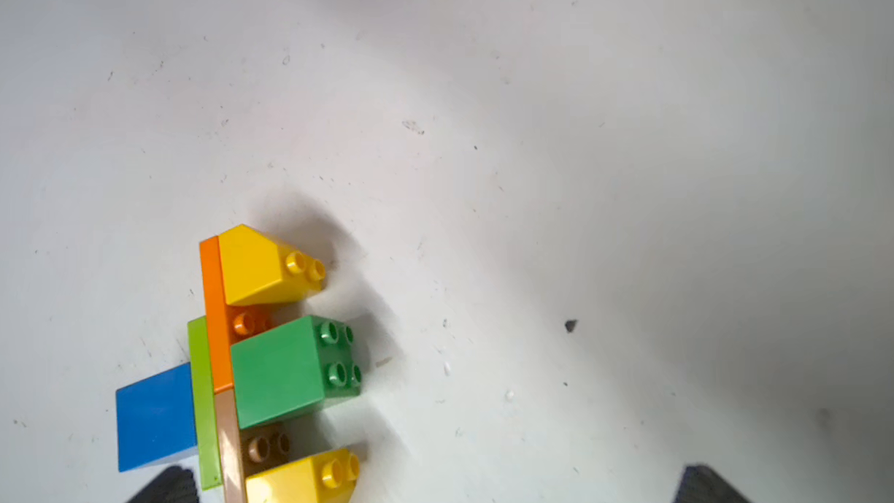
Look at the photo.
Q: To get to the small square blue plastic brick at (155, 408) in this view, which way must the green brick at (295, 369) slide, left or right?
A: left
Q: Would a 2 in advance of the gripper push its fingertips past the spot where they're even with the small square blue plastic brick at (155, 408)?
A: no
Q: Determine whether the yellow brick at (266, 271) must move left or right to become horizontally centred in the image.
A: right
